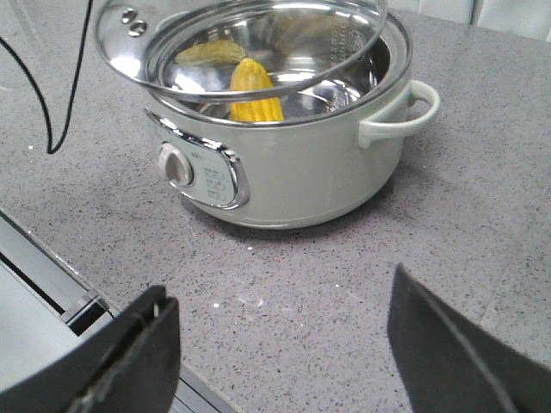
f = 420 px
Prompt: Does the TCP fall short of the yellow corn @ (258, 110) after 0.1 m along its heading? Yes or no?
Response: yes

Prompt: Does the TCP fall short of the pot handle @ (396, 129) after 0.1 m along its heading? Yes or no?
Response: yes

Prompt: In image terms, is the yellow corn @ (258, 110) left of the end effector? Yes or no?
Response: yes

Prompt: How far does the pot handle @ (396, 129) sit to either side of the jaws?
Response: 0.085 m to the right, approximately.

